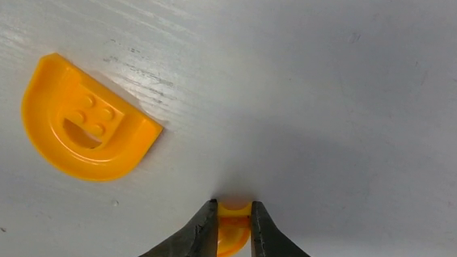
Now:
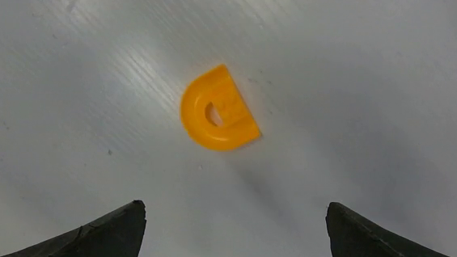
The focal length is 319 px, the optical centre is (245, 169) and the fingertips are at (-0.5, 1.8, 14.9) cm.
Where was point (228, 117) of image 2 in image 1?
[99, 129]
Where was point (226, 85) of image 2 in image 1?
[69, 84]
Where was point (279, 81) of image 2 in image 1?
[143, 40]
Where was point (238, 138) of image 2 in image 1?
[133, 151]
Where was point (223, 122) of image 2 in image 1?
[99, 138]
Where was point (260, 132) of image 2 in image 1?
[159, 126]
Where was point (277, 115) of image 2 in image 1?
[170, 92]
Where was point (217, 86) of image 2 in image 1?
[58, 91]
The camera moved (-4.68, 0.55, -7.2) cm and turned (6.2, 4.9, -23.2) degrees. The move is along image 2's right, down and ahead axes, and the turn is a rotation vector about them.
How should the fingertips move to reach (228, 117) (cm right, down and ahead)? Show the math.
In image 1: (99, 129)
Lens distortion: small
With the camera's turn undone = (99, 129) rotated by (-6.2, -4.9, 23.2) degrees = (90, 101)
Shift in x = 90 − 228 = -138 px
Pixels from centre = 90 − 245 = -155 px
Depth = (focal length × move right − pixels from centre × move ahead) ÷ shift = (319 × (-4.68) − (-155) × (-7.2)) ÷ (-138) = (-1492.92 − 1116) ÷ (-138) = -2608.92 ÷ (-138) = 18.9 cm
Right of the camera = (x − centre x) × depth ÷ focal length = (228 − 245) × 18.9 ÷ 319 = -1.0 cm
Down from the camera = (y − centre y) × depth ÷ focal length = (117 − 169) × 18.9 ÷ 319 = -3.1 cm
From the fingertips = (right, down, depth) − fingertips = (-1.0, -3.1, 18.9) − (-0.5, 1.8, 14.9) = (-0.5, -4.9, 4.0) cm
Would the fingertips close on that exact spot? no
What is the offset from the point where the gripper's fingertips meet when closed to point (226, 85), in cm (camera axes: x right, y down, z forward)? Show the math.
In image 1: (69, 84)
Lens distortion: small
With the camera's turn undone = (69, 84) rotated by (-6.2, -4.9, 23.2) degrees = (82, 48)
Shift in x = 82 − 226 = -144 px
Pixels from centre = 82 − 245 = -163 px
Depth = (focal length × move right − pixels from centre × move ahead) ÷ shift = (319 × (-4.68) − (-163) × (-7.2)) ÷ (-144) = (-1492.92 − 1173.6) ÷ (-144) = -2666.52 ÷ (-144) = 18.5 cm
Right of the camera = (x − centre x) × depth ÷ focal length = (226 − 245) × 18.5 ÷ 319 = -1.1 cm
Down from the camera = (y − centre y) × depth ÷ focal length = (85 − 169) × 18.5 ÷ 319 = -4.9 cm
From the fingertips = (right, down, depth) − fingertips = (-1.1, -4.9, 18.5) − (-0.5, 1.8, 14.9) = (-0.6, -6.7, 3.6) cm
Would the fingertips close on that exact spot? no
